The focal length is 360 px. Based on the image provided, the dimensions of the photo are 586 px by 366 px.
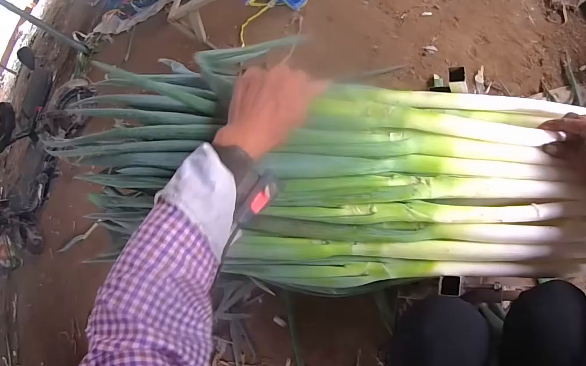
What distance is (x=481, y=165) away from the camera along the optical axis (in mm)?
410

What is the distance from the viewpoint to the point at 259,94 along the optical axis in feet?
1.374

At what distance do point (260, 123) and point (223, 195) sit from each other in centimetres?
10.0

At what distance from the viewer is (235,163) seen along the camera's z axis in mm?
372

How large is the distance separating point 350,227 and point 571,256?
293mm

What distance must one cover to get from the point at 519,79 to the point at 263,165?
0.772m

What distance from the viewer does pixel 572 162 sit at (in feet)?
1.138

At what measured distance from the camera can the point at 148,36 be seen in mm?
2054

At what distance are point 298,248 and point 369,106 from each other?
0.664 feet

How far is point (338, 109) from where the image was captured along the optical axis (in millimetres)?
438

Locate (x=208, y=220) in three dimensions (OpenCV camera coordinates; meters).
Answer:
(-0.081, 0.036, 0.337)

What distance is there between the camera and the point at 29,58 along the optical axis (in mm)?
1569

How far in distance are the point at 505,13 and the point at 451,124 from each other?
765mm

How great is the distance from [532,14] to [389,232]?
3.000ft

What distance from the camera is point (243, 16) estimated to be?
4.786ft

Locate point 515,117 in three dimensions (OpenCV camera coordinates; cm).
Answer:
(32.0, -9.4, 44.3)

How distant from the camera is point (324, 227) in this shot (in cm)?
44.4

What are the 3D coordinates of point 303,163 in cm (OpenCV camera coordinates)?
(1.2, -2.4, 43.6)
